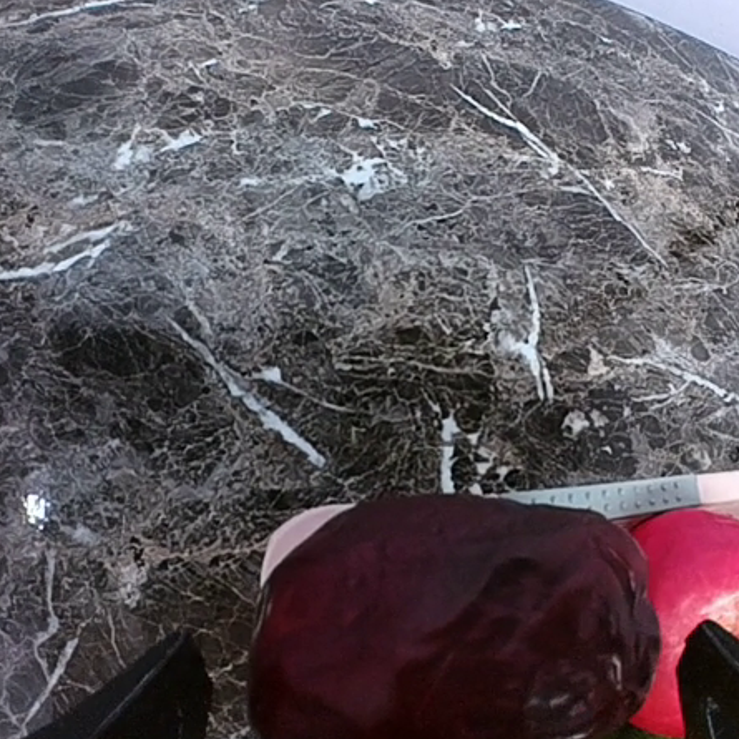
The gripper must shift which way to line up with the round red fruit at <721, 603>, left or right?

right

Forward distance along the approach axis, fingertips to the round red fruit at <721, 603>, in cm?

3.2

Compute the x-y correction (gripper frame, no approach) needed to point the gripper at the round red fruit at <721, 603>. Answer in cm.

7.6 right; 2.6 down

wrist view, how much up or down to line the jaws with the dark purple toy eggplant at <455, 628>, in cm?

1.5 up

